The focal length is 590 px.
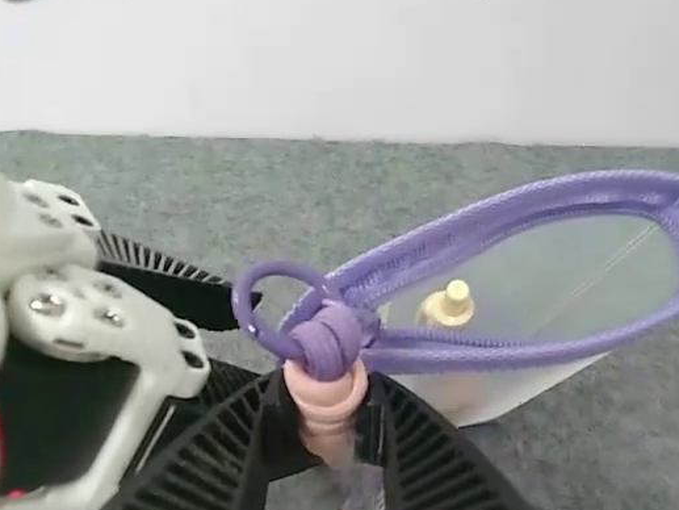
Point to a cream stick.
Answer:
(449, 305)

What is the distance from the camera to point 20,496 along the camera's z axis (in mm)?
127

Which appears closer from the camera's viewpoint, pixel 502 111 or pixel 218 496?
pixel 218 496

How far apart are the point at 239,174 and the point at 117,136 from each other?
12.5 cm

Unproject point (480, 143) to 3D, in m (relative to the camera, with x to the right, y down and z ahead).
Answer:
(0.112, -0.089, 0.473)

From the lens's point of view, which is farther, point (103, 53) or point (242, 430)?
point (103, 53)

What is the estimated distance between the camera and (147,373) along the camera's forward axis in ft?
0.423

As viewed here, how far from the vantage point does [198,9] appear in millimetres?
485

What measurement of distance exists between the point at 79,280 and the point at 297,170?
35.3 centimetres

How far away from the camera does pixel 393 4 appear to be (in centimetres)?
47.3

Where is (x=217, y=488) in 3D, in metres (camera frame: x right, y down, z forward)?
(-0.019, 0.036, 0.090)

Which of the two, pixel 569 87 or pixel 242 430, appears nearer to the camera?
pixel 242 430

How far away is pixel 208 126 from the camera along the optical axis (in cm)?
54.2

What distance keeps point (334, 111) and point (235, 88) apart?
8.8cm

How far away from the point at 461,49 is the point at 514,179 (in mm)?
128

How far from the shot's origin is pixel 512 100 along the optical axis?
513mm

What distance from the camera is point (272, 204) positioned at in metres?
0.445

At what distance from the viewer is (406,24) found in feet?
1.582
